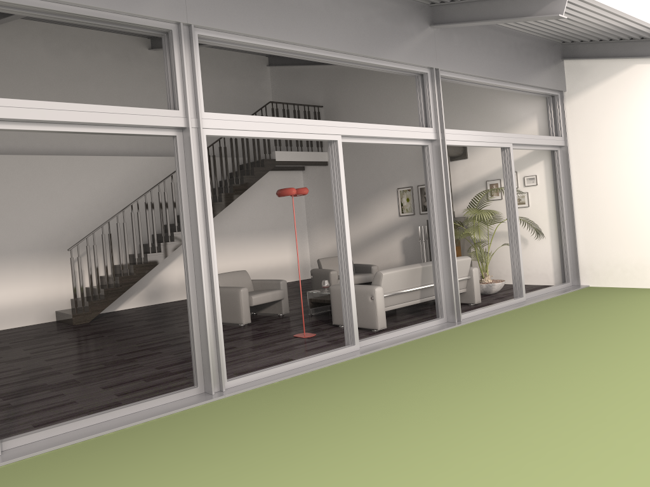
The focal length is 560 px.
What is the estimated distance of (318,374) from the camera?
5.01 m

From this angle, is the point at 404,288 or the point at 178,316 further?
the point at 178,316

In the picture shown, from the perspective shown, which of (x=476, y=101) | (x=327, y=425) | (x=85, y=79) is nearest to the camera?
(x=327, y=425)

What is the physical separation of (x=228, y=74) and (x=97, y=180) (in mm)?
4722

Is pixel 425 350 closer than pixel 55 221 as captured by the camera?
Yes

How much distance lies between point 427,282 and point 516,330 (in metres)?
1.49

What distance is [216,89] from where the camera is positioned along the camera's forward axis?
13692mm

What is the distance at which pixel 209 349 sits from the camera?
4.58 m

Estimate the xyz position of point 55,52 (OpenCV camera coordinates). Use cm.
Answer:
(-544, -341, 1135)

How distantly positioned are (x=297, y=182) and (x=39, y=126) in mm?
9996

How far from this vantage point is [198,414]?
418 centimetres

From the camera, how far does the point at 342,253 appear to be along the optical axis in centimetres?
576

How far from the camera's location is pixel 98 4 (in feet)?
13.6

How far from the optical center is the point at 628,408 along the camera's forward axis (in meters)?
3.56

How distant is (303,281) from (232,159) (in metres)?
3.57

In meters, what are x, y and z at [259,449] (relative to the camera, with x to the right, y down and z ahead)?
(-0.40, 1.39, 3.42)

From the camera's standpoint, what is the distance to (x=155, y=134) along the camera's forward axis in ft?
14.9

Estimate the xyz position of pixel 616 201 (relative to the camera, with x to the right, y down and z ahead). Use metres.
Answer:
(4.33, -0.30, 8.36)

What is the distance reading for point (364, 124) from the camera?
19.5 feet

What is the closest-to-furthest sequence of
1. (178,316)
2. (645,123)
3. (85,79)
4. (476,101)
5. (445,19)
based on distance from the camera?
(445,19) < (645,123) < (178,316) < (476,101) < (85,79)

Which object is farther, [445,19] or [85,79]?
[85,79]

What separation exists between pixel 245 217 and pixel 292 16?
788 centimetres

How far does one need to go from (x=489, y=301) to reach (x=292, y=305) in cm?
322
